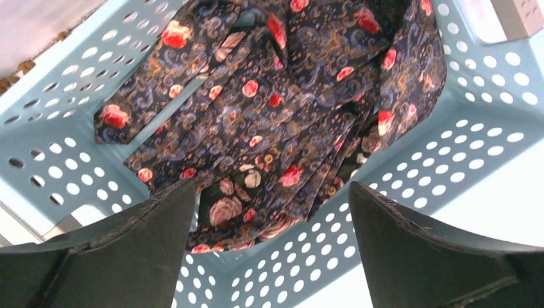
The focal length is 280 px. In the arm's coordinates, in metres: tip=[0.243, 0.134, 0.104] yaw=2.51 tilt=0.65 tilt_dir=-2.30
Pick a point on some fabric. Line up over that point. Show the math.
Fabric: pixel (274, 133)
Spot straight below the gripper: (263, 153)
Gap right in the picture ≈ 0.009 m
Gap up in the picture ≈ 0.018 m
Picture right, in the arm's axes = (cos(yaw), sin(yaw)) = (cos(2.51), sin(2.51)) = (-0.807, 0.590)
Picture up, in the arm's axes = (-sin(yaw), cos(yaw)) = (-0.590, -0.807)
Move = gap right · picture right + gap up · picture up = 0.009 · (-0.807, 0.590) + 0.018 · (-0.590, -0.807) = (-0.018, -0.009) m
Target = tip + move = (0.243, 0.134) + (-0.018, -0.009) = (0.225, 0.125) m
Length of the move = √((-0.018)² + (-0.009)²) = 0.02012 m
Lined up before the move (within 0.02 m)? 0.02012 ≥ 0.02, so no
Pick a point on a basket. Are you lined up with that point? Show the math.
Basket: pixel (68, 184)
Spot straight below the gripper: (263, 153)
Gap right in the picture ≈ -0.130 m
Gap up in the picture ≈ -0.009 m
Picture right, in the arm's axes = (cos(yaw), sin(yaw)) = (cos(2.51), sin(2.51)) = (-0.807, 0.590)
Picture up, in the arm's axes = (-sin(yaw), cos(yaw)) = (-0.590, -0.807)
Move = gap right · picture right + gap up · picture up = -0.130 · (-0.807, 0.590) + (-0.009) · (-0.590, -0.807) = (0.110, -0.069) m
Target = tip + move = (0.243, 0.134) + (0.110, -0.069) = (0.353, 0.065) m
Length of the move = √(0.110² + (-0.069)²) = 0.130 m
Lined up (within 0.02 m)? 0.130 ≥ 0.02, so no
